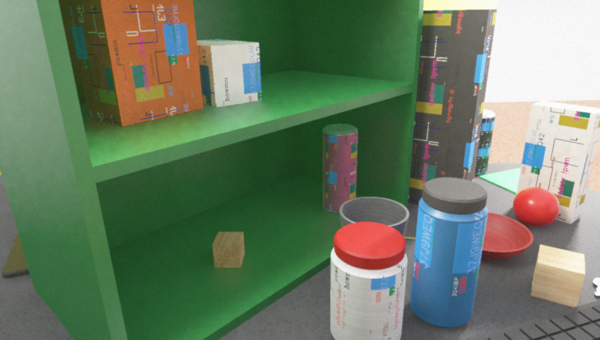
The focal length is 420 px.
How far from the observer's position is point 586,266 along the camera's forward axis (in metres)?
0.539

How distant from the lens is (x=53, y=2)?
0.256 metres

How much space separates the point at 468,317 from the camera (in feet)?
1.433

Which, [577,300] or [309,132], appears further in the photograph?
[309,132]

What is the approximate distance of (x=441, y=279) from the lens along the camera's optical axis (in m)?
0.416

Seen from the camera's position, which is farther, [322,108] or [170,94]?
[322,108]

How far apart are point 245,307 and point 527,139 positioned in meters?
0.505

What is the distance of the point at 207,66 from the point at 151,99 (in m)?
0.079

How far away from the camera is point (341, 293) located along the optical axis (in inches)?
15.42

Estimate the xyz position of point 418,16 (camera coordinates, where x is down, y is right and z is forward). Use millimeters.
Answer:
(-208, 161, 572)

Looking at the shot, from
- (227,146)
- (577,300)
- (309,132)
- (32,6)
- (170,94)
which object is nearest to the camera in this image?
(32,6)

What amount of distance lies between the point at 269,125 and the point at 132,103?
0.430 feet

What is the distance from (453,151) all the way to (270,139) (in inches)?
12.19

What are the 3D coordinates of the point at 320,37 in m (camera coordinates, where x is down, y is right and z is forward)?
(-0.218, 0.033, 0.696)

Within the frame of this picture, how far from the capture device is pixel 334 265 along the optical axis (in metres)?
0.393

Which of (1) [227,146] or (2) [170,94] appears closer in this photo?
(2) [170,94]

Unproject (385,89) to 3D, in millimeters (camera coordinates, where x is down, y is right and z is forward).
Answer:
(-107, 113, 560)

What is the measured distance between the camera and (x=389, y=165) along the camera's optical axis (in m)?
0.670

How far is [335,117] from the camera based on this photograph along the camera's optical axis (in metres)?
0.719

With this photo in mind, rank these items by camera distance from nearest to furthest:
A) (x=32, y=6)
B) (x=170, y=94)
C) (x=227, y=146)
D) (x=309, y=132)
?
(x=32, y=6) < (x=170, y=94) < (x=227, y=146) < (x=309, y=132)

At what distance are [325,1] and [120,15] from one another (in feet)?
1.243

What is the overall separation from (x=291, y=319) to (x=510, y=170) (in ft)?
2.001

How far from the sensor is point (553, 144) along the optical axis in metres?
0.635
